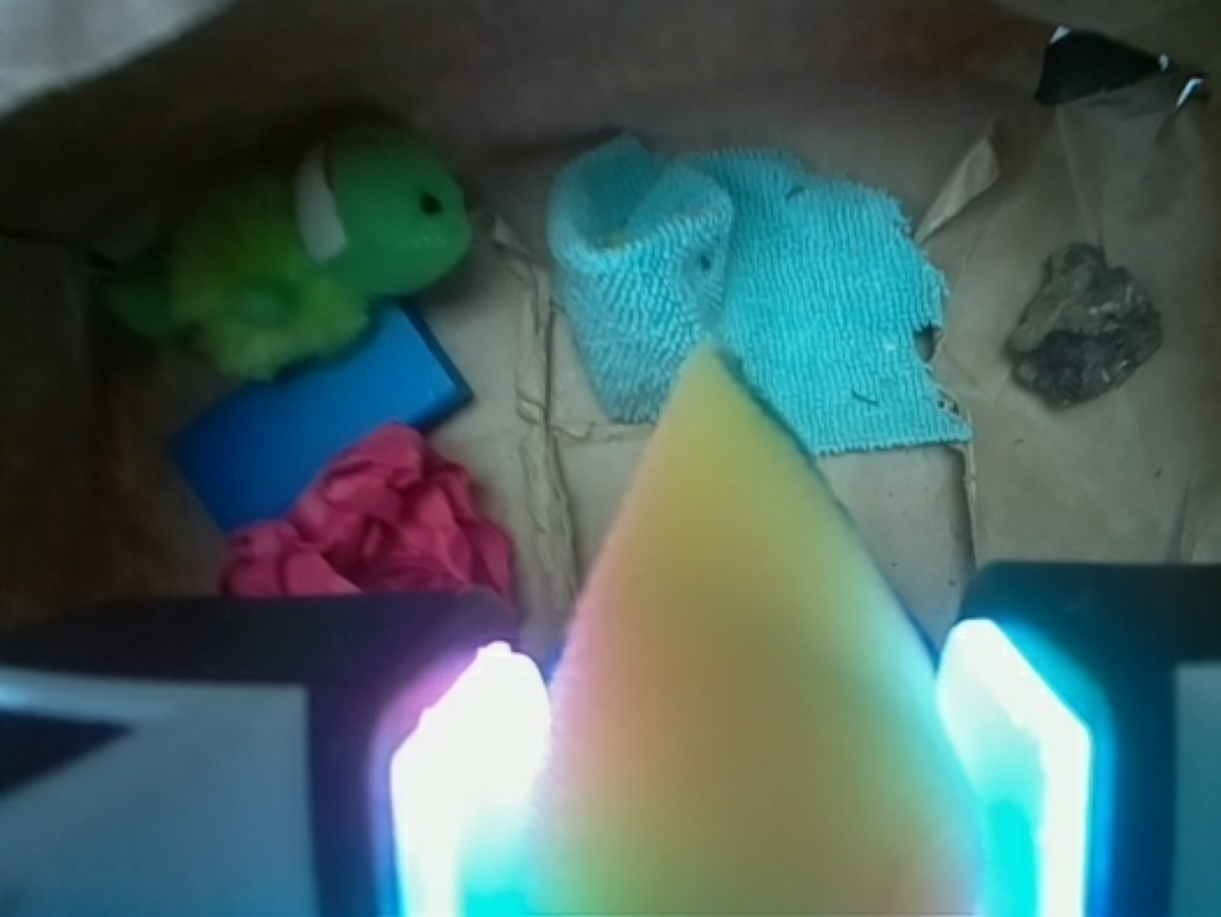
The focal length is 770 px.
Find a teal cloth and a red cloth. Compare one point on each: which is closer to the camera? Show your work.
Teal cloth: at (750, 254), depth ≈ 19.8 cm
Red cloth: at (388, 521), depth ≈ 15.8 cm
Comparison: 15.8 < 19.8
Answer: red cloth
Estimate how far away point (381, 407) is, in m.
0.178
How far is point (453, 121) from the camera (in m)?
0.180
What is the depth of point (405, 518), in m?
0.166
